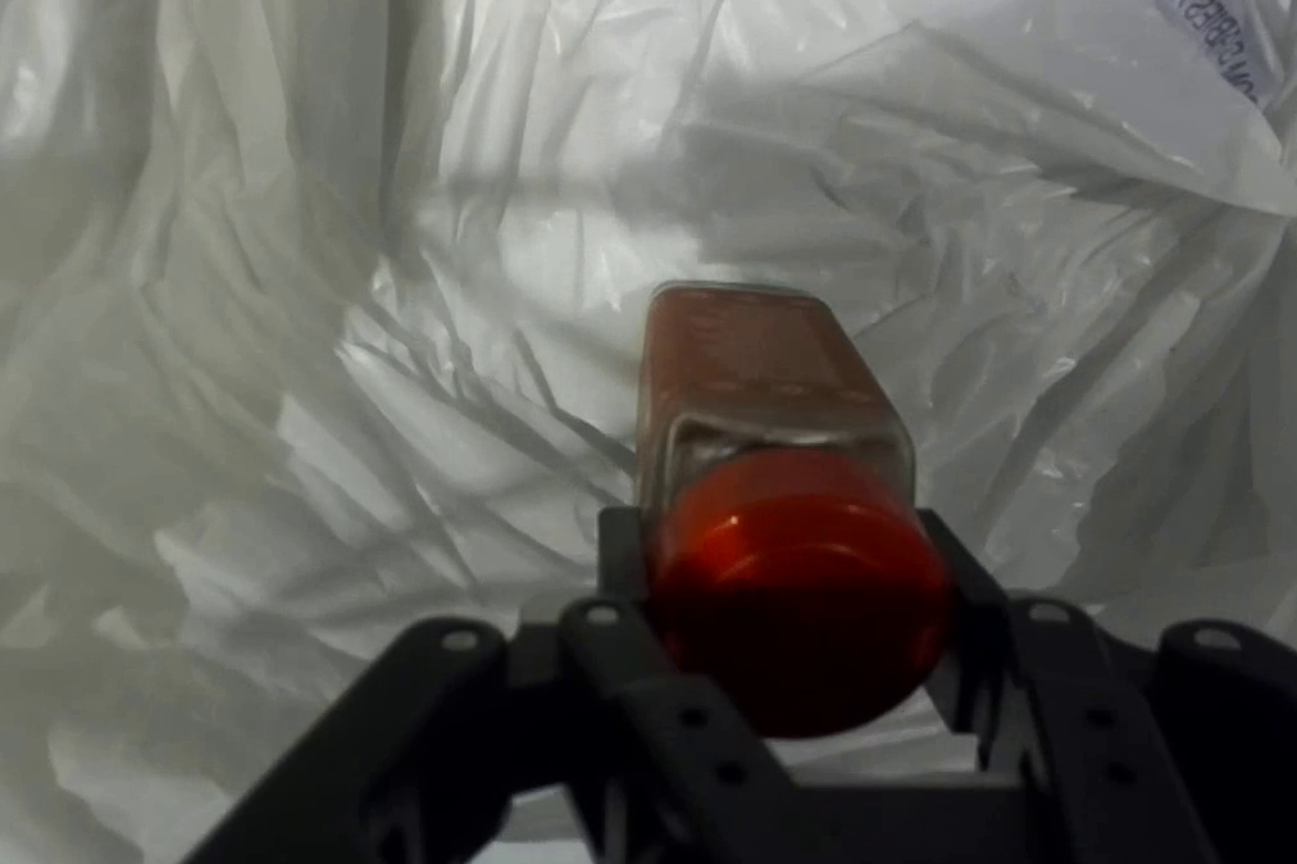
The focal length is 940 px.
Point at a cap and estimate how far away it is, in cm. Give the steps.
Position in the image: (802, 591)
Edge pixels: (692, 483), (905, 696)
Apparent size = sqrt((905 - 692)^2 + (696 - 483)^2) = 301 px
Real size ≈ 4.3 cm
Distance = focal length * real size / apparent size = 940 * 4.3 / 301 = 13.4 cm
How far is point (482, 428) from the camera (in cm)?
22.3
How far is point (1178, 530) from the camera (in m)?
0.231
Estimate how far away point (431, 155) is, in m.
0.210
